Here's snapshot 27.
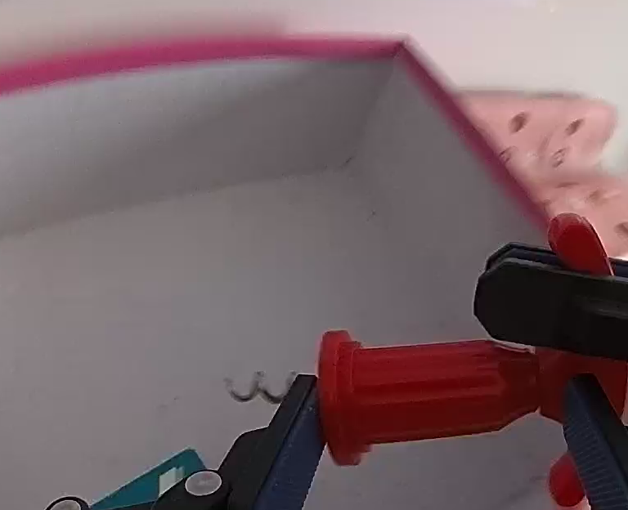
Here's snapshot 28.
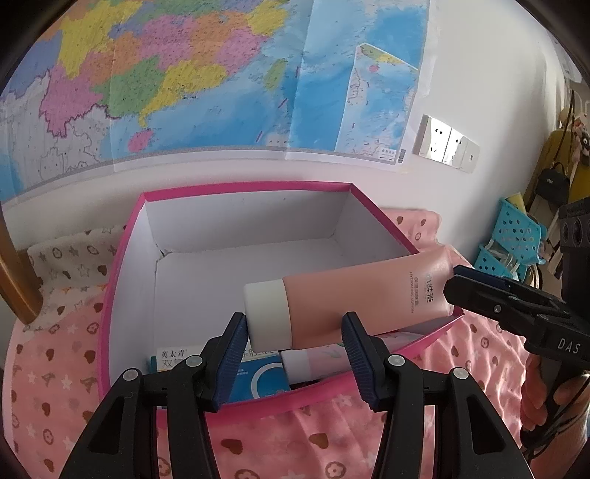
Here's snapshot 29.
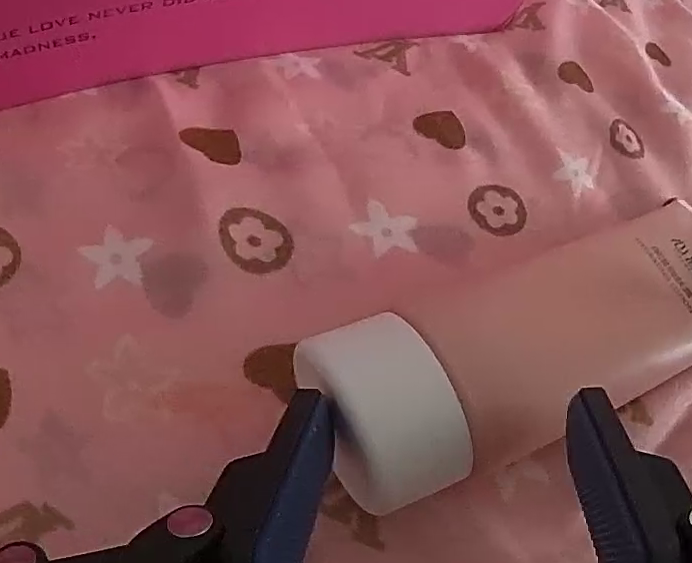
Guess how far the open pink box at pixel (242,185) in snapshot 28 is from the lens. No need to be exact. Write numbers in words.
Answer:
Two hundred sixty-eight millimetres.
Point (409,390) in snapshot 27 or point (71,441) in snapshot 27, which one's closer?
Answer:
Point (409,390) in snapshot 27.
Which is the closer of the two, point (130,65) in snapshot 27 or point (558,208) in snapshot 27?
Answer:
Point (130,65) in snapshot 27.
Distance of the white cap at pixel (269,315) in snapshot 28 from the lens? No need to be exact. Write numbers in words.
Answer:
One hundred fourteen millimetres.
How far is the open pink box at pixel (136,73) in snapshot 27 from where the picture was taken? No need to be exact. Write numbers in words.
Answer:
Two hundred sixteen millimetres.
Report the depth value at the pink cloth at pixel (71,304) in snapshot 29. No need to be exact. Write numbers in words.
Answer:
One hundred fifty millimetres.
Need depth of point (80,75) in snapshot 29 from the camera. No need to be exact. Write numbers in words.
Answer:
One hundred eighty-two millimetres.
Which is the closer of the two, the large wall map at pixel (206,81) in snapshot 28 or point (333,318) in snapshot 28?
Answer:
Point (333,318) in snapshot 28.
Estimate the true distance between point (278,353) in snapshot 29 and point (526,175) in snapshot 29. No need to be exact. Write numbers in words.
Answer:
One hundred eight millimetres.
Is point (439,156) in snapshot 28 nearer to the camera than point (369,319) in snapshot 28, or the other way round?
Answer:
Point (369,319) in snapshot 28.
